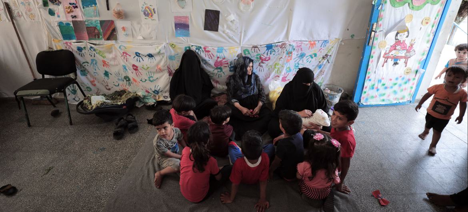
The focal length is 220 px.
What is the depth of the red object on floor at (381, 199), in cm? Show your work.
Opposite edges: (373, 190), (386, 205)
Physical span ≈ 16.6 cm
Span in pixels = √((386 − 373)² + (205 − 190)²) = 20 px
Distance from the camera = focal length × physical span ÷ span in pixels = 220 × 16.6 ÷ 20 = 182.6 cm
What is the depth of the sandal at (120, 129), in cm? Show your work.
Opposite edges: (123, 117), (116, 139)
Physical span ≈ 28.8 cm
Span in pixels = √((123 − 116)² + (139 − 117)²) = 23 px
Distance from the camera = focal length × physical span ÷ span in pixels = 220 × 28.8 ÷ 23 = 275.5 cm
